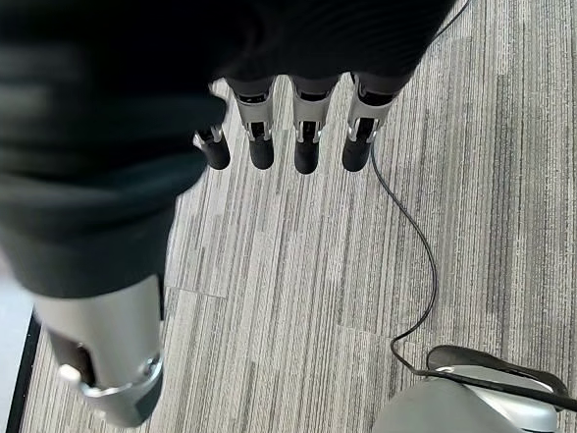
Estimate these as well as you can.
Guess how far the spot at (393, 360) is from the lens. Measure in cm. 55.5 cm
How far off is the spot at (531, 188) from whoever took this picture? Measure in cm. 55.3 cm
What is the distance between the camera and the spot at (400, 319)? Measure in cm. 56.6 cm
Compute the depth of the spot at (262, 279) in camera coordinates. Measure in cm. 72.1 cm
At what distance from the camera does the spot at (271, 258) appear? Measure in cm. 72.2 cm
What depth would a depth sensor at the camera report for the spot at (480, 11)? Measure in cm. 64.7 cm
